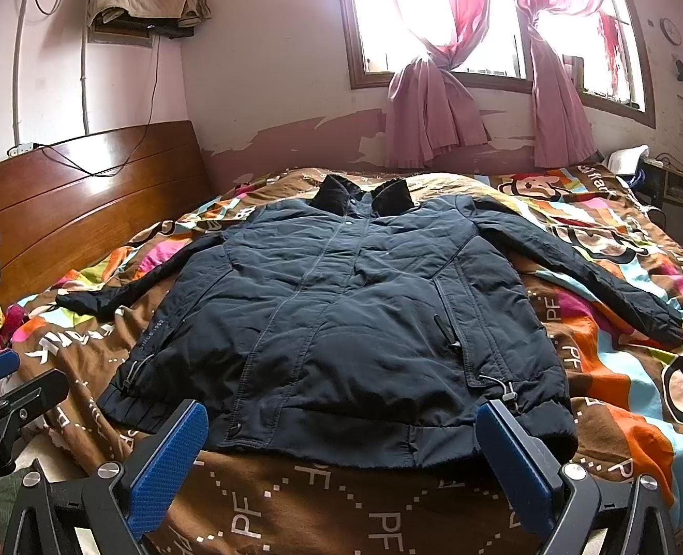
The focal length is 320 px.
- From the camera's point of view, which is nearer: the surface at (244, 333) or the surface at (130, 287)? Reply in plain English.
- For the surface at (244, 333) versus the surface at (130, 287), closer to the camera is the surface at (244, 333).
- Estimate the real-world distance between the surface at (478, 203) and the surface at (389, 148). Measure in centimeters. Reply in plain English.
- The Euclidean distance from the surface at (478, 203) to the surface at (389, 148) measures 93.8 cm.
- Tell me how far it is between the surface at (130, 287) and the surface at (512, 154). Measure in centimeters. Reply in plain English.
- The vector from the surface at (130, 287) to the surface at (512, 154) has a length of 157.9 cm.
